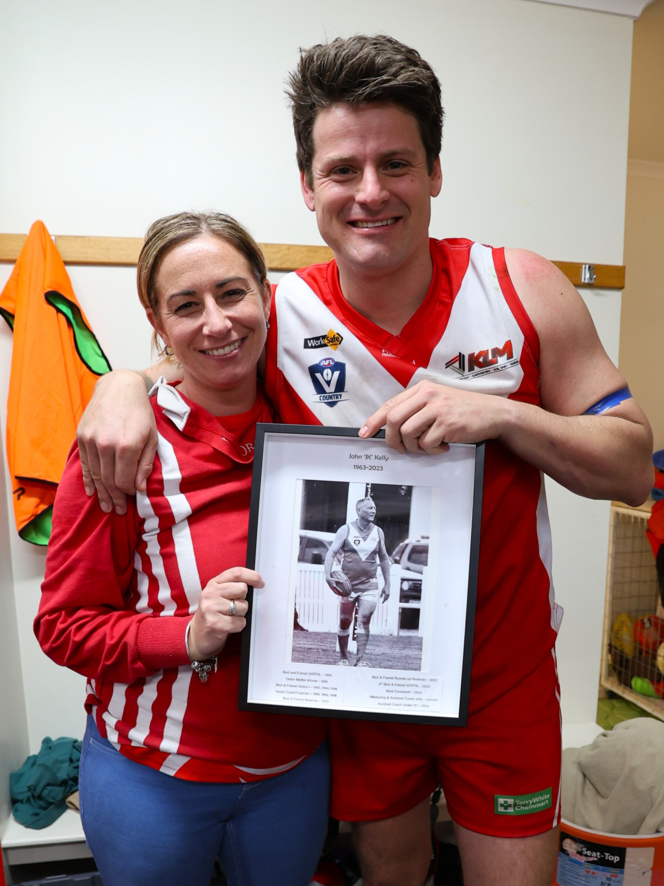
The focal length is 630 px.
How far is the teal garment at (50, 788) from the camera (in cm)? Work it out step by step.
Edge pixels: (46, 737), (45, 827)
Actual size ≈ 28.7 cm
Apparent size = √((46 − 45)² + (827 − 737)²) = 90 px
Distance = focal length × actual size ÷ apparent size = 630 × 28.7 ÷ 90 = 200.9 cm
